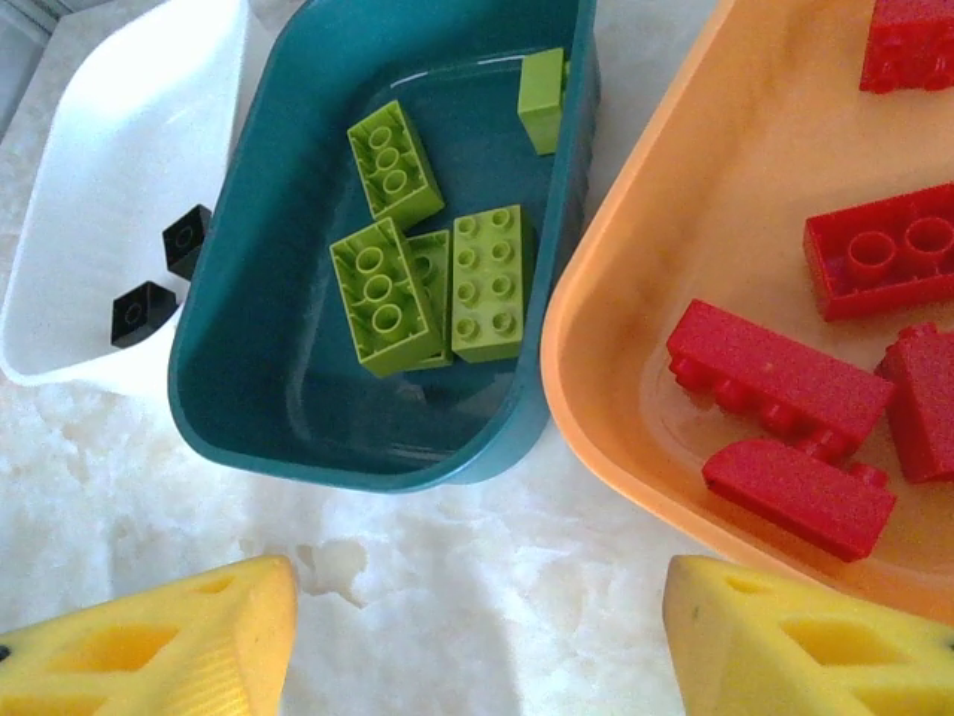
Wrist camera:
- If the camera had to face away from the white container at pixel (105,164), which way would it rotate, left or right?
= right
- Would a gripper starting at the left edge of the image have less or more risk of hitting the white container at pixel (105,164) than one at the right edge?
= more
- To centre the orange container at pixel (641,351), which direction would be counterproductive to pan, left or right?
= left
